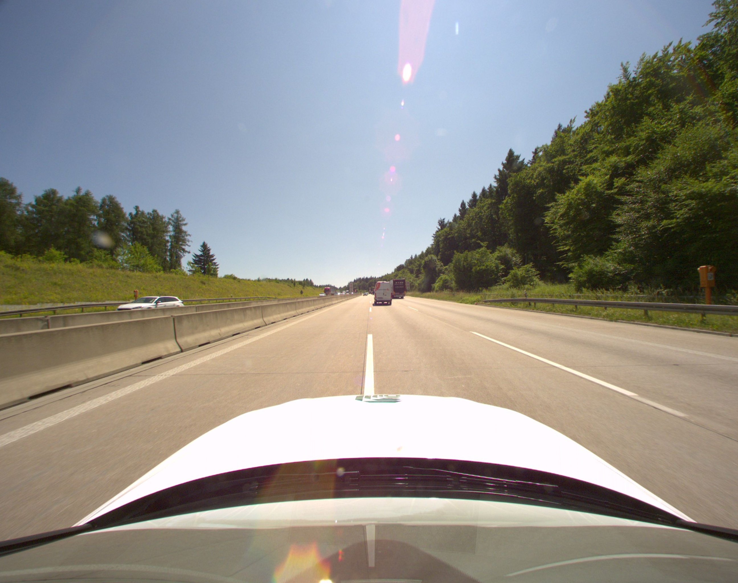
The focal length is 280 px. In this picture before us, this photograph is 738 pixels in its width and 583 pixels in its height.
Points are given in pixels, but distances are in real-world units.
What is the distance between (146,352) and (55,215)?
257ft

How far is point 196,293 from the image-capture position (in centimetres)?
4861

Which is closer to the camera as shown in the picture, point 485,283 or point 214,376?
point 214,376

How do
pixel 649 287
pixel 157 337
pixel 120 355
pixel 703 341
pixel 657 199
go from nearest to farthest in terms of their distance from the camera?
pixel 120 355 < pixel 157 337 < pixel 703 341 < pixel 657 199 < pixel 649 287

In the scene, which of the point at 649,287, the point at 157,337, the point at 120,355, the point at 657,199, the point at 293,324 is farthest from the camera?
the point at 649,287

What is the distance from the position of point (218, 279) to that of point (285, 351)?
6544cm

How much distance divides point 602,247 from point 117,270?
57.0m

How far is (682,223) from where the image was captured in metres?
12.6

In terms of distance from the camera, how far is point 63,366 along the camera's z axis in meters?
4.76

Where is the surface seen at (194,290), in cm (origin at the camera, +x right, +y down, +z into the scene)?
(-3169, 18, 4862)

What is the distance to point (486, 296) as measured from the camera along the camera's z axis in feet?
96.1

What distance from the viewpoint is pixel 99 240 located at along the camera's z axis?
70.2m

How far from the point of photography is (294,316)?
18.5 metres

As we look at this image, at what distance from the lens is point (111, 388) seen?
179 inches

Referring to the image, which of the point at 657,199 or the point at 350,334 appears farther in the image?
the point at 657,199

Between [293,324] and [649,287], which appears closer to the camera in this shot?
[293,324]

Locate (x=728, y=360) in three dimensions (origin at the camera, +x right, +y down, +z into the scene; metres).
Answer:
(7.13, 1.40, 5.56)

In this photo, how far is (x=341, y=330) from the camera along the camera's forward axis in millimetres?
11076

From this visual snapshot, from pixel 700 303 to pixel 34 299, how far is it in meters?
45.4

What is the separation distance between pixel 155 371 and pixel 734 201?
69.0 ft

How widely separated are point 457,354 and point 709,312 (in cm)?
1020

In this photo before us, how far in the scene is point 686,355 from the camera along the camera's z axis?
5.98 m

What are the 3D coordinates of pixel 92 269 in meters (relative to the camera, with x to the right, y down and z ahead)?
(-35.94, -2.61, 35.25)
